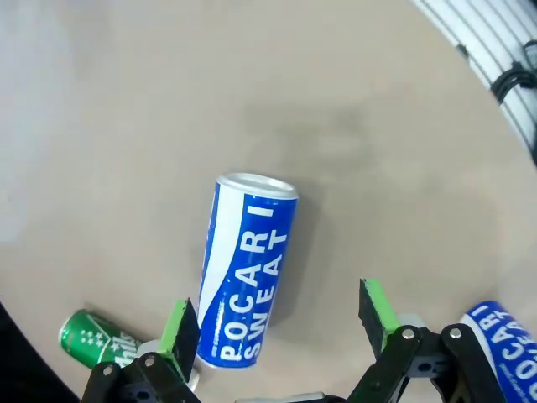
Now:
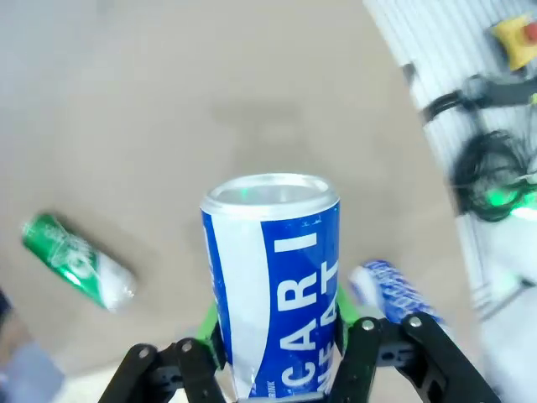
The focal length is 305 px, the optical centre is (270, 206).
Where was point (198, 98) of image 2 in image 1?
[221, 152]
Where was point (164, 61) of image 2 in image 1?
[167, 113]
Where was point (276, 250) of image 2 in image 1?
moved
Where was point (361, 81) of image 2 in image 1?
[431, 80]
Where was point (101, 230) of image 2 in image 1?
[147, 323]
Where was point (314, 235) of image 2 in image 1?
moved
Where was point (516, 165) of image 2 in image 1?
out of view
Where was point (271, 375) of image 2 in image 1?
moved
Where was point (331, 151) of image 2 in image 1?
[413, 185]
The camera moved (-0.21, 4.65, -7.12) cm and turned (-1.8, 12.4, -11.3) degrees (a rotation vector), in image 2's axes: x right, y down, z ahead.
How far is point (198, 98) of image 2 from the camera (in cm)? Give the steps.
Match in image 1: (221, 152)
Lens distortion: too large to triangulate
Depth ≈ 26.9 cm
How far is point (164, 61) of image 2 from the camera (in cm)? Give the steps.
Match in image 1: (167, 113)
Lens distortion: too large to triangulate
Depth ≈ 25.9 cm
